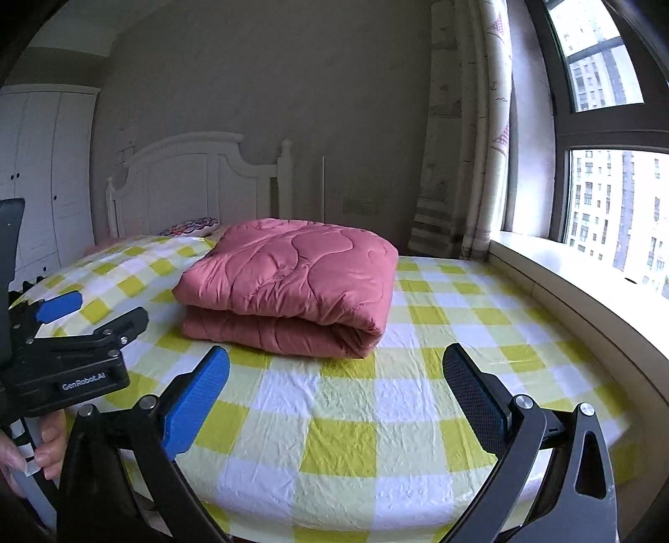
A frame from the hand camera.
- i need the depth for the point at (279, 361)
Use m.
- 0.28 m.
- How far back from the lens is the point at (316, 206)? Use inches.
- 54 in.
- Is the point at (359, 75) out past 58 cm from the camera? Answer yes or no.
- Yes.
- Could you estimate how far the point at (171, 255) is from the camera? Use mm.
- 583 mm.
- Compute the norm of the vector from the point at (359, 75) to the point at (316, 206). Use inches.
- 31 in.
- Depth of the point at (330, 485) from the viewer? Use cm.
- 14 cm.
